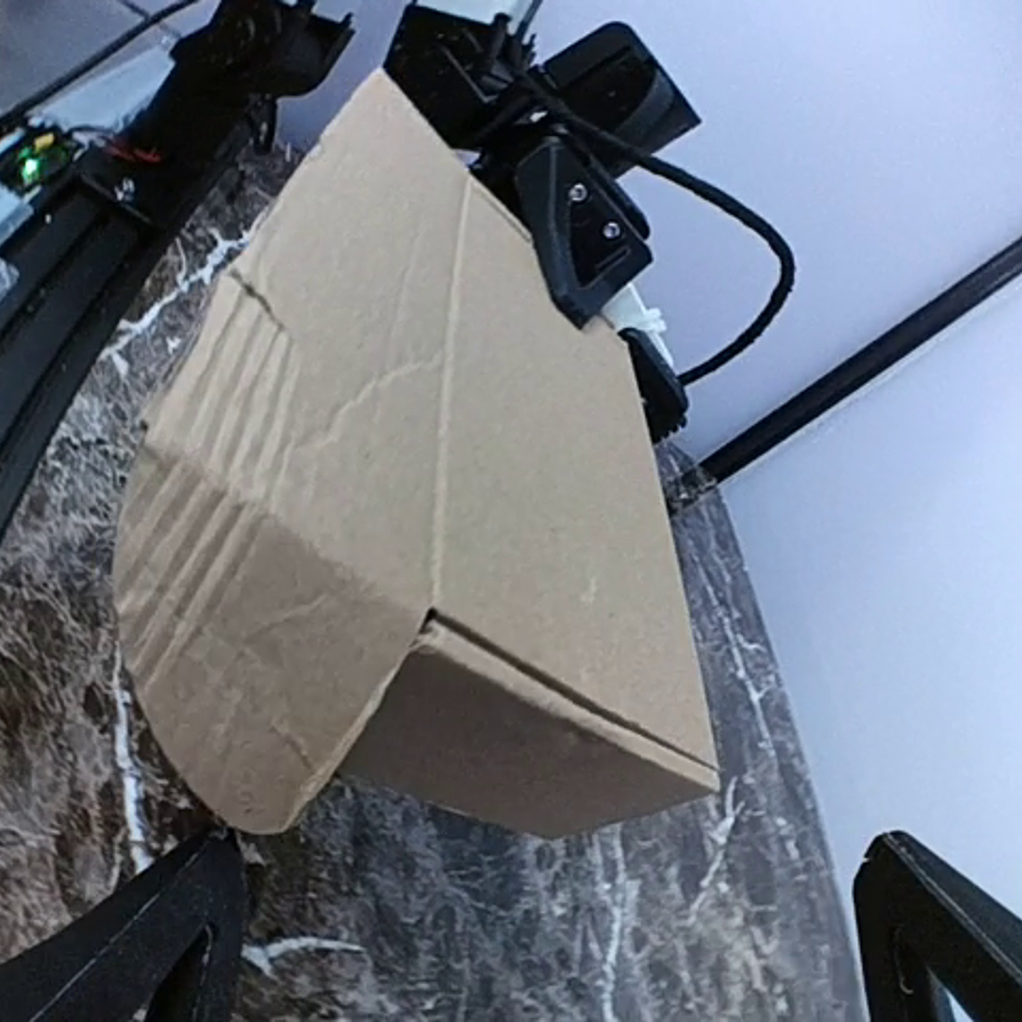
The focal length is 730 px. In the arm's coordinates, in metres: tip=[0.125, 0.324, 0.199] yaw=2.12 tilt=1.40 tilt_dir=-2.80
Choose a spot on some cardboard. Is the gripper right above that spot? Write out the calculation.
Cardboard: at (394, 565)
Going straight down, the gripper lands at: (101, 959)
Offset right in the picture ≈ -0.036 m (measured parallel to the ground, though from here the point appears right of the landing spot)
Offset up in the picture ≈ 0.036 m
Picture right, in the arm's axes = (cos(yaw), sin(yaw)) = (cos(2.12), sin(2.12)) = (-0.522, 0.853)
Picture up, in the arm's axes = (-sin(yaw), cos(yaw)) = (-0.853, -0.522)
Move = offset right × picture right + offset up × picture up = -0.036 × (-0.522, 0.853) + 0.036 × (-0.853, -0.522) = (-0.012, -0.049) m
New position = tip + move = (0.125, 0.324) + (-0.012, -0.049) = (0.113, 0.275) m
Length of the move = √((-0.012)² + (-0.049)²) = 0.050 m
Lined up (within 0.02 m)? 0.050 ≥ 0.02, so no
